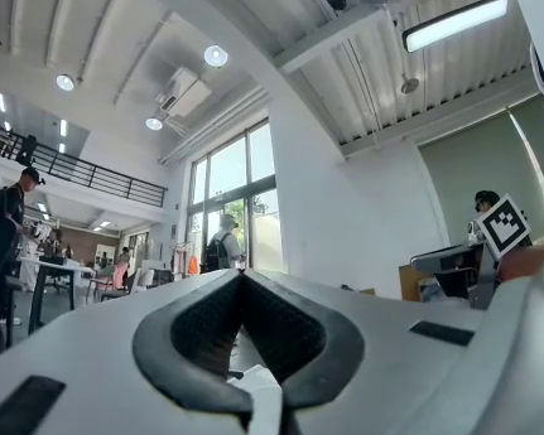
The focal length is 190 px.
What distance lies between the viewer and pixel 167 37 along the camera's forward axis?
3045 millimetres

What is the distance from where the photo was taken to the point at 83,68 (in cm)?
302.7

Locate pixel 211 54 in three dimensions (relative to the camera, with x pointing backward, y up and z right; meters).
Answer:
(-3.121, 3.614, -1.253)

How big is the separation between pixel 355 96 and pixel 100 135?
7519mm

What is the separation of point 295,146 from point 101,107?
6.98 metres

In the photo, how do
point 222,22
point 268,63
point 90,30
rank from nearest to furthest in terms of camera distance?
point 222,22
point 268,63
point 90,30

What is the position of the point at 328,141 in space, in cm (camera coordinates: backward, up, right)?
(-252.6, 103.3, 82.6)

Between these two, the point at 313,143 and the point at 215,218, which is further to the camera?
the point at 215,218

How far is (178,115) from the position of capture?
5472 millimetres

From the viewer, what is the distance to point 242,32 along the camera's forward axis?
0.99 metres

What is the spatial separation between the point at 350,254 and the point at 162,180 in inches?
273.24

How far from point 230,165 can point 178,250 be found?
3103mm

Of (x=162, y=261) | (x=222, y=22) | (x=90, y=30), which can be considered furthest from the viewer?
(x=162, y=261)

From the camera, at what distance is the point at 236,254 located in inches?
100.20

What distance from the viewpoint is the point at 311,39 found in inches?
46.89

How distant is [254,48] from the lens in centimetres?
110.6

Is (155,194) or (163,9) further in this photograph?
(155,194)

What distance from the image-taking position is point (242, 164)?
510.1 centimetres

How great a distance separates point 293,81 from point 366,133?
1.84 m

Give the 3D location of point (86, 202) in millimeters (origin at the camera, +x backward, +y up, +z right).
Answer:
(-4145, 189, -5531)

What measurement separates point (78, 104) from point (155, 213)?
4.96m

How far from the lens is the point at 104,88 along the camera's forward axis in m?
4.02

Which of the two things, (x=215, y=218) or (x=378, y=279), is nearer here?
(x=378, y=279)
